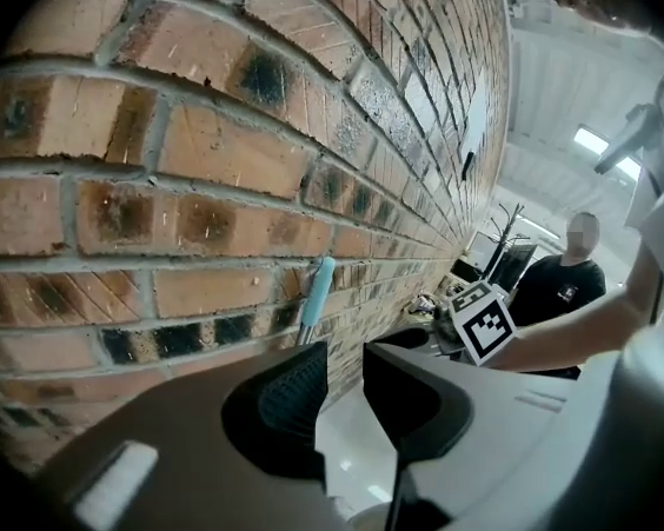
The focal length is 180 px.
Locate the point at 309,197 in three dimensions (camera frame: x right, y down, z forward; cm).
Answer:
(-2.3, -6.8, 16.9)

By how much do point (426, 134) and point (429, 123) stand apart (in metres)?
0.021

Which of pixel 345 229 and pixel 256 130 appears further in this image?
pixel 345 229

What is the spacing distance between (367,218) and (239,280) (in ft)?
0.623

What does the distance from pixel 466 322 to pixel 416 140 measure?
275 mm

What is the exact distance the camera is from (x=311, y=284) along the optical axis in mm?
243

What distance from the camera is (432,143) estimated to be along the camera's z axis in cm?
26.7

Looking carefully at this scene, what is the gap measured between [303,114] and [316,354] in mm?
176

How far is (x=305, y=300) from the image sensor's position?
0.254 meters

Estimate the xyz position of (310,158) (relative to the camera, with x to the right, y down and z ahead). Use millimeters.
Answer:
(-21, -97, 146)

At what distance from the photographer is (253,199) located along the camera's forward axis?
134mm

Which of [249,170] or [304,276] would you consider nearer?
[249,170]

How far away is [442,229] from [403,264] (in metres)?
0.312

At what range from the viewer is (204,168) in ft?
0.319

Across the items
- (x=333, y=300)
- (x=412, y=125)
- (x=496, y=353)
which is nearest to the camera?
(x=496, y=353)

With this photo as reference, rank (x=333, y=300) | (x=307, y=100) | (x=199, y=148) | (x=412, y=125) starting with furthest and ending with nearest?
(x=333, y=300), (x=412, y=125), (x=307, y=100), (x=199, y=148)

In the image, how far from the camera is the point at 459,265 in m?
2.176

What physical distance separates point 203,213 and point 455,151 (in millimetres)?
552

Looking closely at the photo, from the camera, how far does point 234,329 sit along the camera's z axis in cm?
18.8

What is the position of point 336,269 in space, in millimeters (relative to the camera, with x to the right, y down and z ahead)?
(6, 5, 265)

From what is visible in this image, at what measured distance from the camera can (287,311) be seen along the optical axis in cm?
23.9

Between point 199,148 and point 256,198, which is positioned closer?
point 199,148

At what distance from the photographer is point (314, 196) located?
6.77 inches
